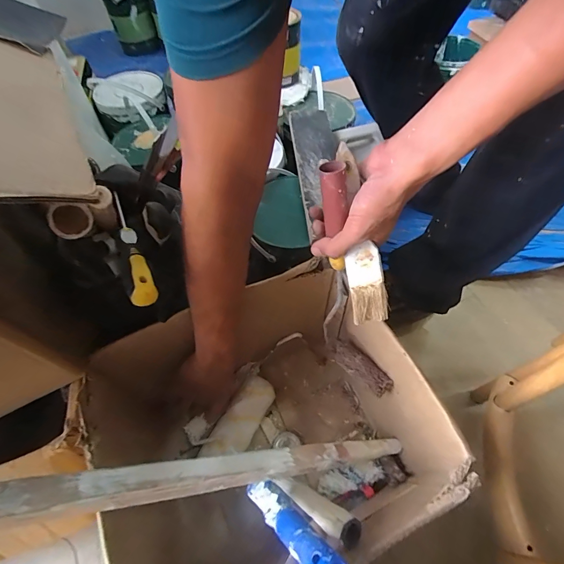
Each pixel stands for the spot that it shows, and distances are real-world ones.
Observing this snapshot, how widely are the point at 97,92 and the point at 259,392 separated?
34.17 inches

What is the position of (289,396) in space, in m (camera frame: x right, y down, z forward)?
(0.014, 0.213, 0.616)

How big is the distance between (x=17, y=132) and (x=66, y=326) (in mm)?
225

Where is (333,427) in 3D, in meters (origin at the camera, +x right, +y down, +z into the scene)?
(0.089, 0.253, 0.580)

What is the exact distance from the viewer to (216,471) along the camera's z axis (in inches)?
12.51

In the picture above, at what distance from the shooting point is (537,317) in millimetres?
681

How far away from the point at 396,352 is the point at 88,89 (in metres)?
0.960

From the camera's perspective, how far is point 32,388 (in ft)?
1.176

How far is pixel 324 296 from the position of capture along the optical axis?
51.2cm

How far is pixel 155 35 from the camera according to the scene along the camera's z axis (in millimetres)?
1508

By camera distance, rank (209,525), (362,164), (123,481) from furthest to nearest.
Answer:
(209,525), (362,164), (123,481)

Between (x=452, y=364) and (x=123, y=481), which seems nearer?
(x=123, y=481)

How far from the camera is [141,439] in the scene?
513mm

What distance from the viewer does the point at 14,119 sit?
373mm

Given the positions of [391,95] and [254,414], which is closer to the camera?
[391,95]

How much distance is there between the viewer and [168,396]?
0.503m

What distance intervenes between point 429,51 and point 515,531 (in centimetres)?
63.4

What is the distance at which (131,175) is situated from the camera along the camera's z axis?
45.9cm

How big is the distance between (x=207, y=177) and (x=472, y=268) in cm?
40.0

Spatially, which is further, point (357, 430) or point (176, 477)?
point (357, 430)

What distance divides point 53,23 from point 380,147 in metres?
0.461

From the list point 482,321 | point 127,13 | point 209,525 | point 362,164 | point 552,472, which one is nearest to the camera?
point 362,164

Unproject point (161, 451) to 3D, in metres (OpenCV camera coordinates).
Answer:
(-0.197, 0.278, 0.546)
